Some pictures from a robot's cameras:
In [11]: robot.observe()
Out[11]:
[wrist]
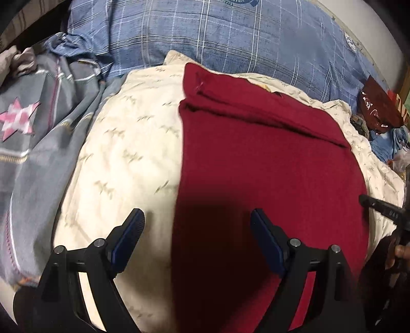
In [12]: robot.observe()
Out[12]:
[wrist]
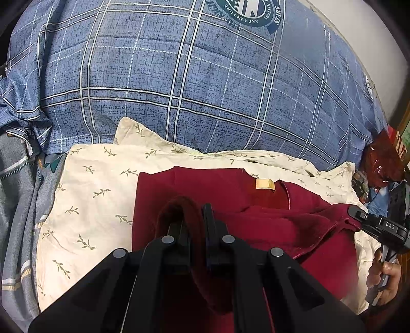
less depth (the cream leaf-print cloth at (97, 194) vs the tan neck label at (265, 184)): The cream leaf-print cloth
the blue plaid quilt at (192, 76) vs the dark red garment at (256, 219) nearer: The dark red garment
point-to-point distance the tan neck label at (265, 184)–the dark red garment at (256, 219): 10 cm
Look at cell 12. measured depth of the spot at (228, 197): 20 cm
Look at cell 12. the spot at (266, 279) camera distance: 6 cm
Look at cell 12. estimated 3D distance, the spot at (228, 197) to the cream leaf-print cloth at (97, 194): 17 cm
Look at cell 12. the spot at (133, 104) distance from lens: 21 cm
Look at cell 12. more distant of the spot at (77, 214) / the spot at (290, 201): The spot at (290, 201)
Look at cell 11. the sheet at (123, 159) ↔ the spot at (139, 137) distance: 4 cm
